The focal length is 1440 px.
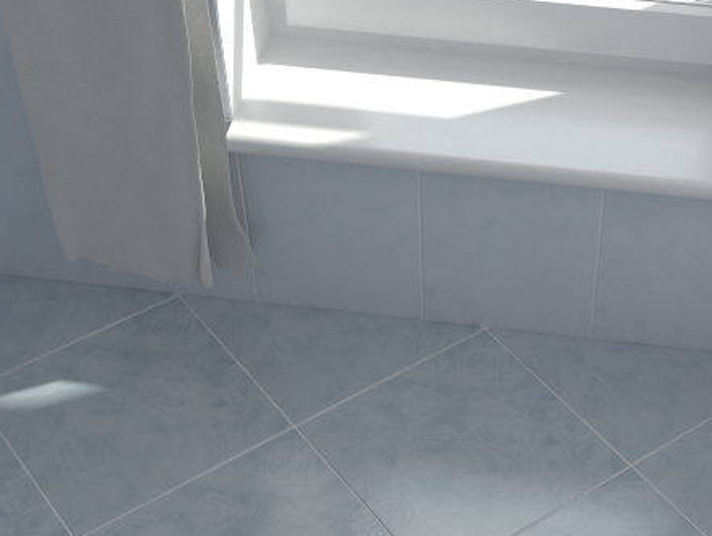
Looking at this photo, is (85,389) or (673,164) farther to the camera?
(85,389)

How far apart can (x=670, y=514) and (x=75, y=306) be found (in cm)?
95

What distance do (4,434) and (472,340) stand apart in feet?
2.21

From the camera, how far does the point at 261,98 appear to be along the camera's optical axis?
2022 mm

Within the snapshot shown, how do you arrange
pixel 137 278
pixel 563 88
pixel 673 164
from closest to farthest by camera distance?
pixel 673 164, pixel 563 88, pixel 137 278

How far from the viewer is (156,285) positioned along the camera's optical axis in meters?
2.23

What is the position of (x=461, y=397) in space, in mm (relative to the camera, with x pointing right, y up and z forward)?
(150, -183, 2041)

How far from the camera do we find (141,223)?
2.04 m

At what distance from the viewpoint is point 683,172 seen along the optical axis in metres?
1.86

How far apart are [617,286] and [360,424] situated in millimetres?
415

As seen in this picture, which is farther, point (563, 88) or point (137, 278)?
point (137, 278)

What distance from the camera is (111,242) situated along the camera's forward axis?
2.10 meters

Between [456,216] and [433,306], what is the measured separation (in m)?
0.18

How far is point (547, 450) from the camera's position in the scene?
196 centimetres

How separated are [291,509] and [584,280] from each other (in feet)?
1.74

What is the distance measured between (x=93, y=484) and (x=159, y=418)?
0.46 ft

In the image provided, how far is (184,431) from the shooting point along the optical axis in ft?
6.64

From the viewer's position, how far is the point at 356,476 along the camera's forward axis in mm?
1943

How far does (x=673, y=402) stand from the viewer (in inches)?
79.2

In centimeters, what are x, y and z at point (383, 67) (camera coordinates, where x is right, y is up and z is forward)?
(4, 28, 207)

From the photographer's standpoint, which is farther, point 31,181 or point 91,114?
point 31,181

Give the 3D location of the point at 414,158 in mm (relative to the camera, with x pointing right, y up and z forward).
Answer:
(78, 143, 1918)

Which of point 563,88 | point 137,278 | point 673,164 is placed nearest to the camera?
point 673,164
